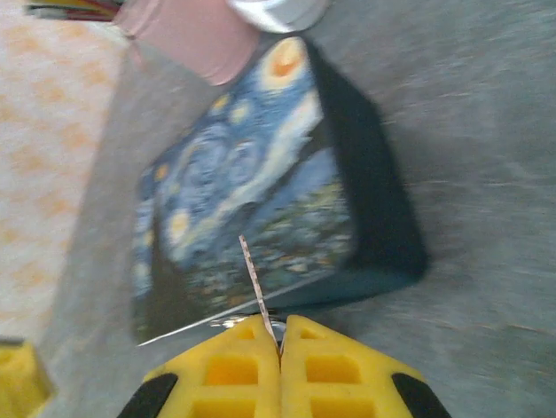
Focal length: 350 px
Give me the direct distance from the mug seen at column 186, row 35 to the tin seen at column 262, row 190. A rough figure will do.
In the real scene, the mug seen at column 186, row 35 and the tin seen at column 262, row 190 are separated by 226 mm, point to point.
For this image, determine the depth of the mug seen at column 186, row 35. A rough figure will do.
From the lens, the mug seen at column 186, row 35 is about 313 mm away.
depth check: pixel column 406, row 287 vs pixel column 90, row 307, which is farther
Of pixel column 406, row 287 and pixel column 90, row 307, the one sitting further away is pixel column 90, row 307.
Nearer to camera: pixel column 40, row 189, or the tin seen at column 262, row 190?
Of pixel column 40, row 189 and the tin seen at column 262, row 190, the one in front from the camera's view is the tin seen at column 262, row 190.
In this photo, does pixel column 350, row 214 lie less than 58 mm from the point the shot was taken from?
No
